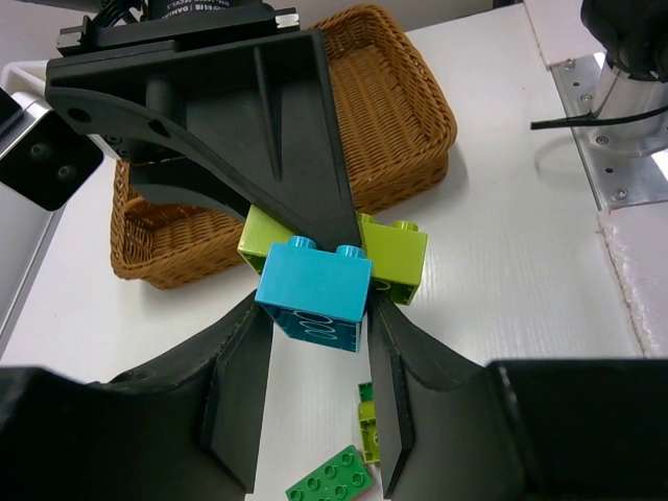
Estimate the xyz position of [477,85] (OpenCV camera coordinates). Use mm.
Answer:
(170, -202, 494)

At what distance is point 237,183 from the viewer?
14.2cm

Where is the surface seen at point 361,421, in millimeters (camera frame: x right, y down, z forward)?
(19, 134, 320)

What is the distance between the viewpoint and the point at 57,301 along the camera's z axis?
531 mm

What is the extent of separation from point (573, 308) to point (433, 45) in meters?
0.395

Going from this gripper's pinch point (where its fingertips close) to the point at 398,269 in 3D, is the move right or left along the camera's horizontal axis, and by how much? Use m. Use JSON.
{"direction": "right", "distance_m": 0.027}

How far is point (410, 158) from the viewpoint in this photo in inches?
15.44

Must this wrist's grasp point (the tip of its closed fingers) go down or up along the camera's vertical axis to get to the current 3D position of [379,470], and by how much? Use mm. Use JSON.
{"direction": "down", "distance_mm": 155}

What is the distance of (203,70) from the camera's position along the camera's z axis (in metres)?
0.148

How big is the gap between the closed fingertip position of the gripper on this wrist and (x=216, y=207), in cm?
7.7

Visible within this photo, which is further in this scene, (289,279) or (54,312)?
(54,312)

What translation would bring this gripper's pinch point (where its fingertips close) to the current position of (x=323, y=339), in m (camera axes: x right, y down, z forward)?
(0.001, 0.014, 0.000)

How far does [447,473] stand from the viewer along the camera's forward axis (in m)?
0.056

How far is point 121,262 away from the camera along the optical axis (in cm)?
43.9

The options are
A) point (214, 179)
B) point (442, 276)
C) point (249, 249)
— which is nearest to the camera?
point (249, 249)

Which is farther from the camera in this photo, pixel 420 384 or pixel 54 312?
pixel 54 312

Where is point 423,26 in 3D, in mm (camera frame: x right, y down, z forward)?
(131, -344, 622)

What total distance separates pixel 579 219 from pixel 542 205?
35mm

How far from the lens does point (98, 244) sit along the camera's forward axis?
1.836ft

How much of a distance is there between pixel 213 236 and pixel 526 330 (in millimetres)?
308

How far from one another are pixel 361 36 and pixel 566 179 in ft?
1.114

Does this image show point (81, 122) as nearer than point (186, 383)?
No

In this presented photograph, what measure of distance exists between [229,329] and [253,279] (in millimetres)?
353

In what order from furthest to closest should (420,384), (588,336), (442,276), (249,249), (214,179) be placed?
1. (442,276)
2. (588,336)
3. (214,179)
4. (249,249)
5. (420,384)

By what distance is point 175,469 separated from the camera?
6.3 centimetres

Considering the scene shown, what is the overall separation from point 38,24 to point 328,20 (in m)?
0.472

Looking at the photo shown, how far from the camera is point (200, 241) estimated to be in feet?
1.384
